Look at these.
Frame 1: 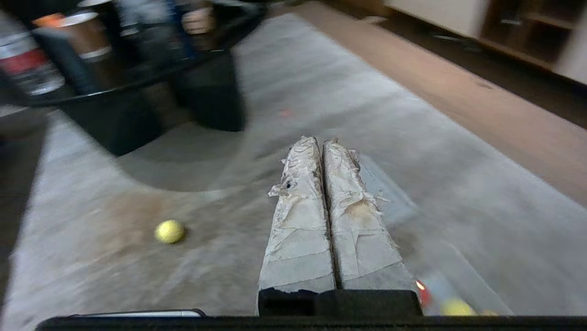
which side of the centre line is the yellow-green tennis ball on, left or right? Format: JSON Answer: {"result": "left"}
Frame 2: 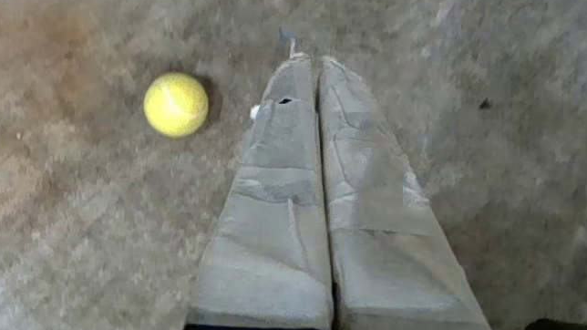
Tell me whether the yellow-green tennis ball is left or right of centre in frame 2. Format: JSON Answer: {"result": "left"}
